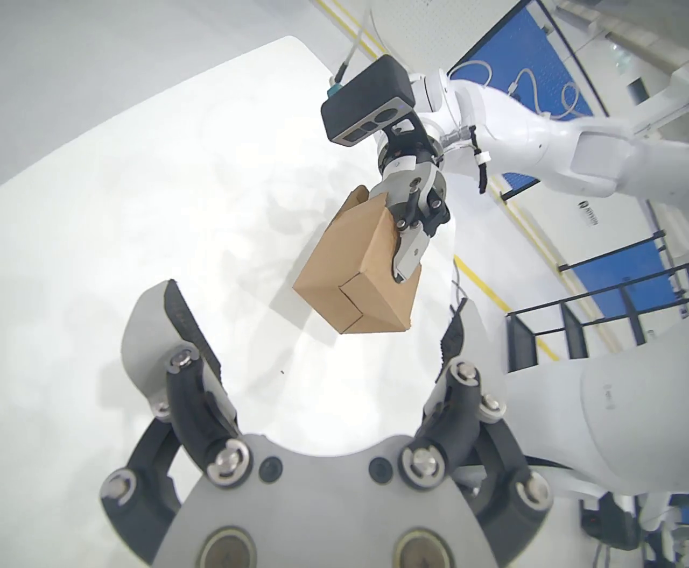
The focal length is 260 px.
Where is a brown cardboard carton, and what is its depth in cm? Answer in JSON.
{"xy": [345, 281], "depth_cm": 19.4}
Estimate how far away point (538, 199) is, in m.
2.79
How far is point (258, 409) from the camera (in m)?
0.25
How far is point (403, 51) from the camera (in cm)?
224.8
